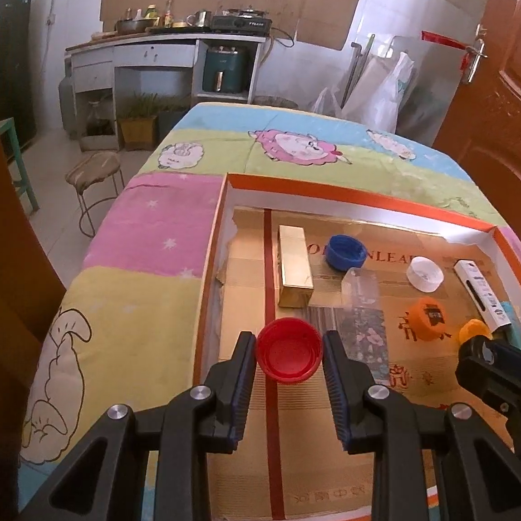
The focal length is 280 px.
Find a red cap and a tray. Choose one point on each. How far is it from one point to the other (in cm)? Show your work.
Red cap: at (289, 351), depth: about 12.8 cm
Tray: at (366, 198), depth: about 23.2 cm
Difference in the image plane: about 12.0 cm
Depth difference = 23.2 - 12.8 = 10.4 cm
Total distance = sqrt(difference in the image plane^2 + depth difference^2) = sqrt(12.0^2 + 10.4^2) = 15.9 cm
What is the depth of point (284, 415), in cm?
12.9
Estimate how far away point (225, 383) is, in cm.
8.4
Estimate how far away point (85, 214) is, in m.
1.036
